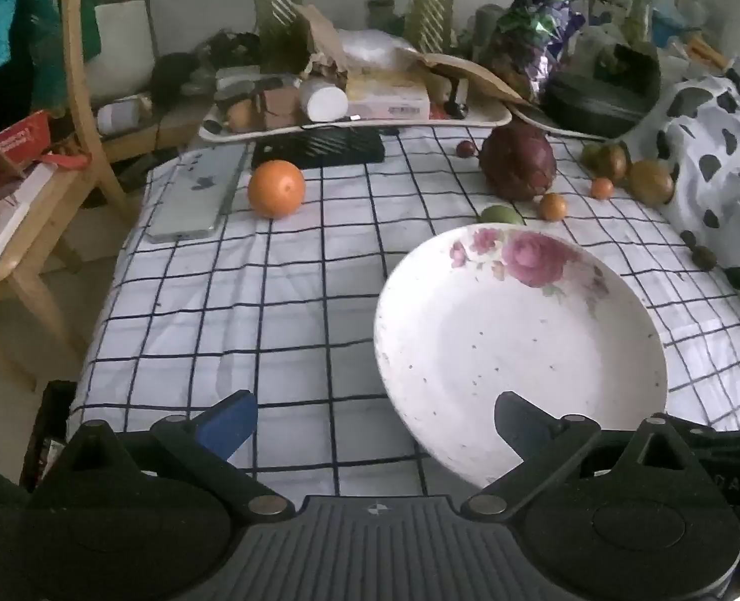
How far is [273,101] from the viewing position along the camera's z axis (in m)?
0.39

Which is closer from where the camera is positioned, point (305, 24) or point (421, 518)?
point (421, 518)

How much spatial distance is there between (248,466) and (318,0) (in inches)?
42.37

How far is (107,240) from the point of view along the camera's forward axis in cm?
86.7

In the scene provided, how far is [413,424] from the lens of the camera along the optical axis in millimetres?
175

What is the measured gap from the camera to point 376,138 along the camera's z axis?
42.1 centimetres

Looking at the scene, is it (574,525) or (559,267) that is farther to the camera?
(559,267)

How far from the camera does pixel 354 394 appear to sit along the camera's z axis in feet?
0.71

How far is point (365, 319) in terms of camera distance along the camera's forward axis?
0.25 metres

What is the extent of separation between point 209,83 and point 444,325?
0.72m

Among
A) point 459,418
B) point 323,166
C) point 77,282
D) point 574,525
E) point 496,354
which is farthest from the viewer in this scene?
point 77,282

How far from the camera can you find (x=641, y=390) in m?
0.20

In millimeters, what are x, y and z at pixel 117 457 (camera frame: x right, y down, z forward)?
(-57, 35, 64)

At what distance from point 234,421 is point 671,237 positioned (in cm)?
50.3

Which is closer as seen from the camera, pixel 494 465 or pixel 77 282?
pixel 494 465

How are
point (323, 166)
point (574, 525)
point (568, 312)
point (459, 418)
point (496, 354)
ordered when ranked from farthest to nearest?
point (323, 166), point (568, 312), point (496, 354), point (459, 418), point (574, 525)

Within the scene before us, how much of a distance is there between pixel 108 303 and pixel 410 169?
0.33 metres

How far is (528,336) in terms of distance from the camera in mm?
244

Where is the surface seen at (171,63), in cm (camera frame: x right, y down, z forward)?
(-46.3, -55.4, 64.7)

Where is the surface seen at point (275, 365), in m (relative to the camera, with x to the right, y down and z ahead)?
(-0.059, 0.041, 0.227)

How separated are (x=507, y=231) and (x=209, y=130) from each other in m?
0.39

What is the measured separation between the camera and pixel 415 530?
53 millimetres

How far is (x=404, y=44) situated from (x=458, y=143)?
24.7 cm
